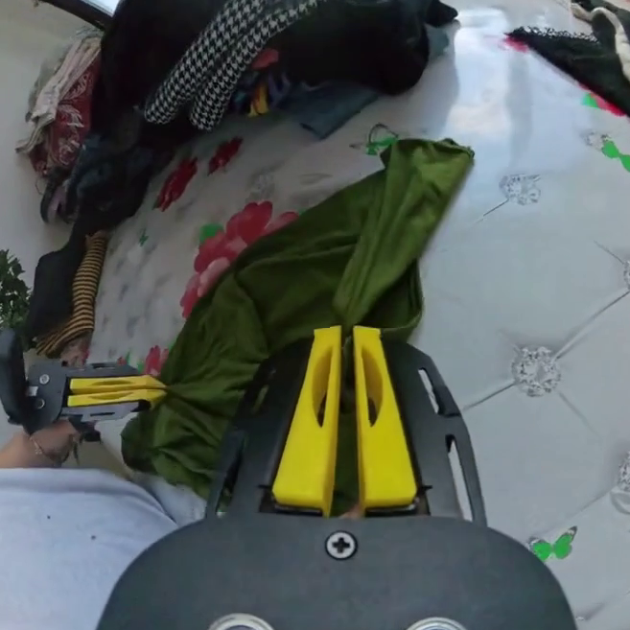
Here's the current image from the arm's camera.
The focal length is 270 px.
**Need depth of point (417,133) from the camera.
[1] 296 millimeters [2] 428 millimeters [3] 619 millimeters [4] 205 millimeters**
1

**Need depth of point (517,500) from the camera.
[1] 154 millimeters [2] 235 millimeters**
1

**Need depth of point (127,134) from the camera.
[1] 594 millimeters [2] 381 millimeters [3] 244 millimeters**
1

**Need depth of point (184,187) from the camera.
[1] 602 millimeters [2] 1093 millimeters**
1

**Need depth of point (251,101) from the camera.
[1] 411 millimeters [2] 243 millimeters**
1

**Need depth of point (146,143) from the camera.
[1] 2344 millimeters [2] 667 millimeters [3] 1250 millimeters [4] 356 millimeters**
2

